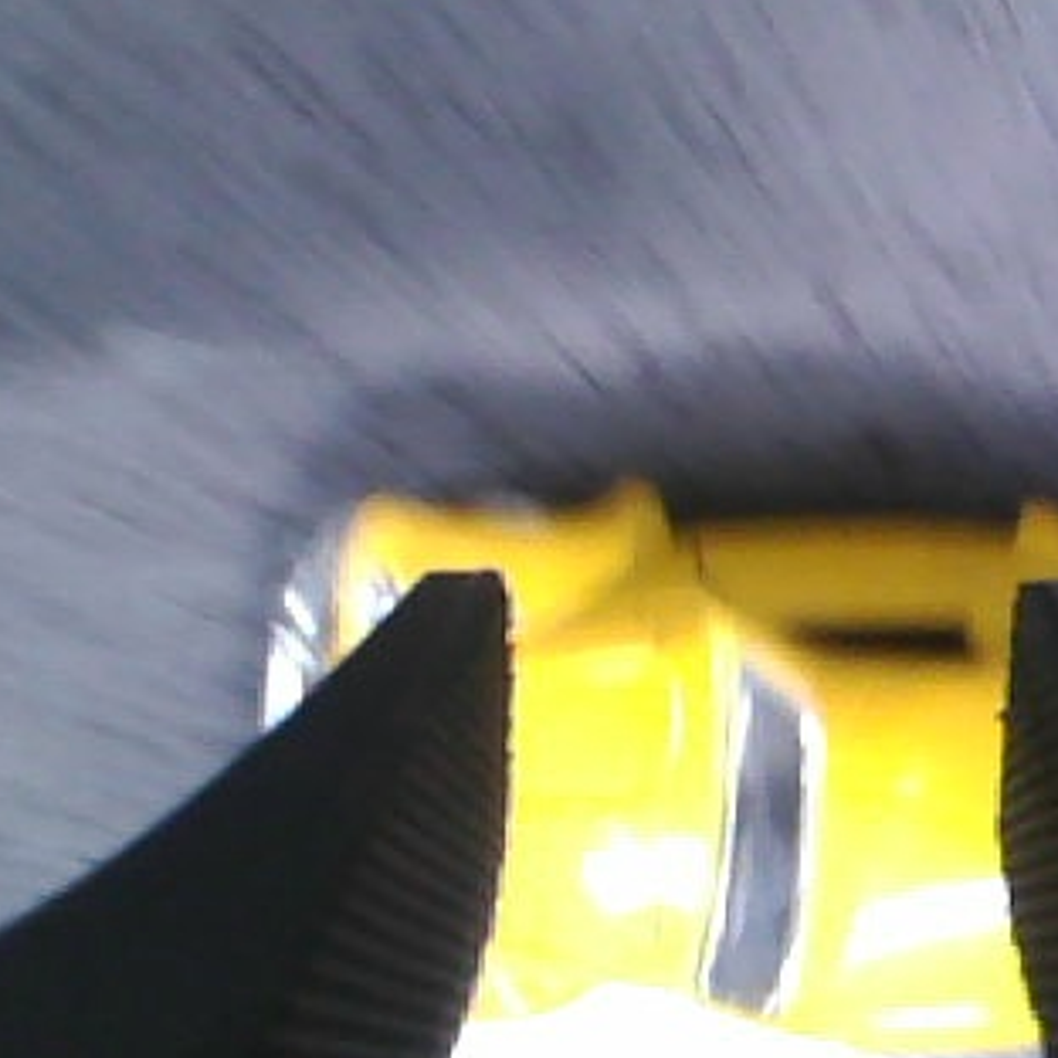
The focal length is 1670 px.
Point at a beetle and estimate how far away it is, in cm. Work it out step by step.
Position in the image: (842, 781)
Opposite edges: (795, 1035), (821, 520)
Apparent size = sqrt((821 - 795)**2 + (1035 - 520)**2) = 516 px
Real size ~ 5.2 cm
Depth = focal length * real size / apparent size = 1670 * 5.2 / 516 = 16.8 cm
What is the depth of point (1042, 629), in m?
0.106
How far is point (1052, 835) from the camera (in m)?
0.086
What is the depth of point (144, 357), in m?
0.166
